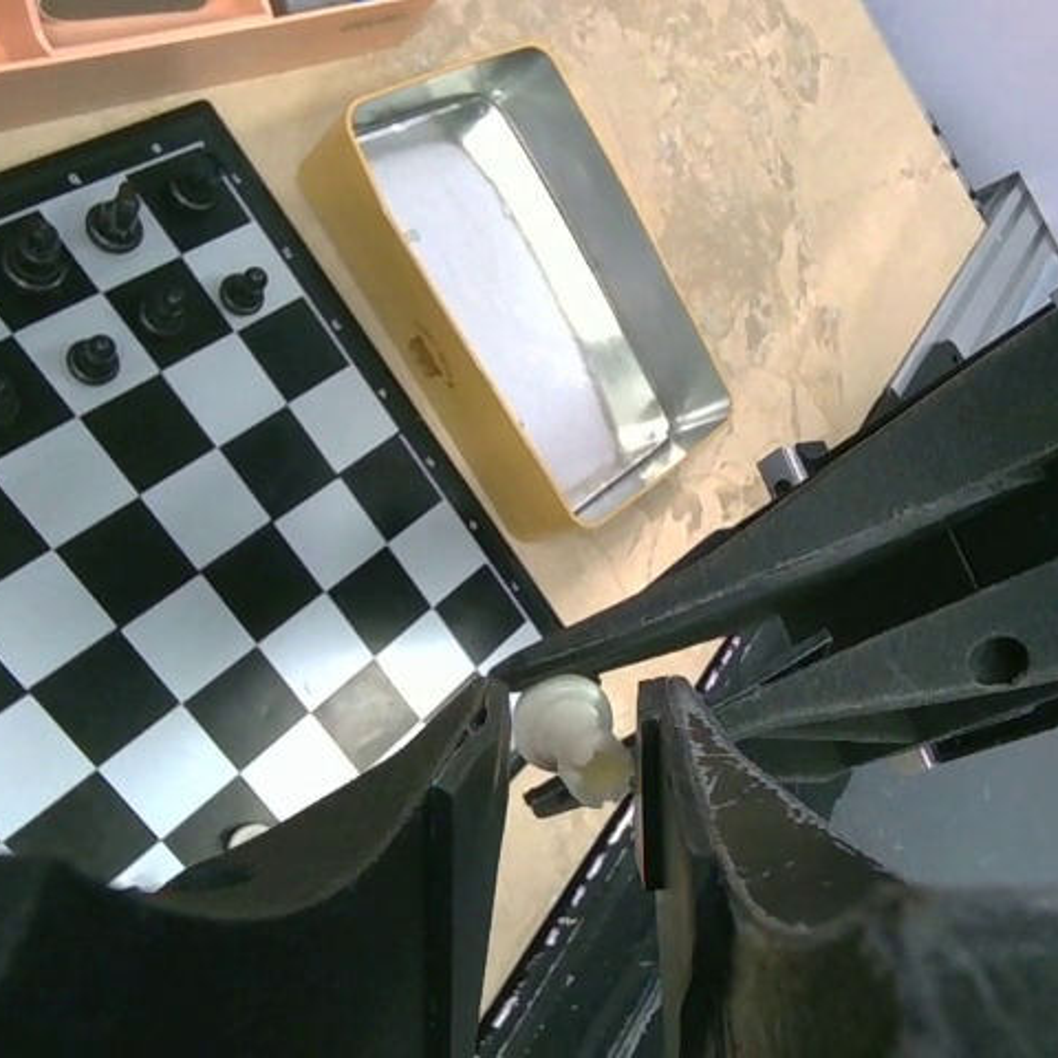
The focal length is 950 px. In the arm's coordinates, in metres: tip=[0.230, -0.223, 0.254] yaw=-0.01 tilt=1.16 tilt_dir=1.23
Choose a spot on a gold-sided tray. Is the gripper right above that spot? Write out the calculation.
Gold-sided tray: at (547, 289)
Going straight down, the gripper lands at: (554, 700)
Gap right in the picture ≈ 0.130 m
Gap up in the picture ≈ 0.204 m
Picture right, in the arm's axes = (cos(yaw), sin(yaw)) = (cos(-0.01), sin(-0.01)) = (1.000, -0.010)
Picture up, in the arm's axes = (-sin(yaw), cos(yaw)) = (0.010, 1.000)
Move = gap right * picture right + gap up * picture up = 0.130 * (1.000, -0.010) + 0.204 * (0.010, 1.000) = (0.132, 0.203) m
Target = tip + move = (0.230, -0.223) + (0.132, 0.203) = (0.362, -0.020) m
Length of the move = sqrt(0.132^2 + 0.203^2) = 0.242 m
Lined up (within 0.02 m)? 0.242 >= 0.02, so no
